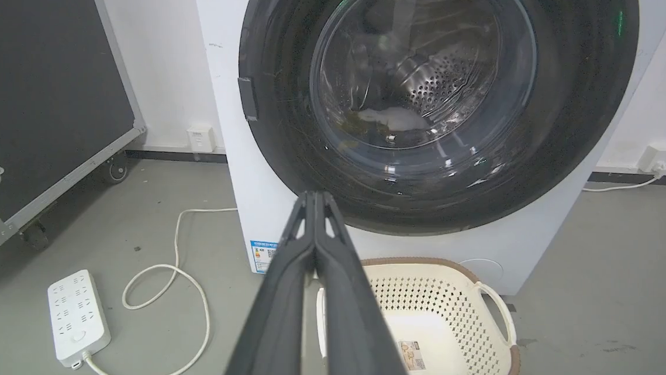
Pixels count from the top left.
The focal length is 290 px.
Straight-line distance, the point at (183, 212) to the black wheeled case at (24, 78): 53 centimetres.
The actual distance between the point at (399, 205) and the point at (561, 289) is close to 54 centimetres.
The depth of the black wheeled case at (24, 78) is 62 centimetres.
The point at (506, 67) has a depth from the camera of 40 centimetres.
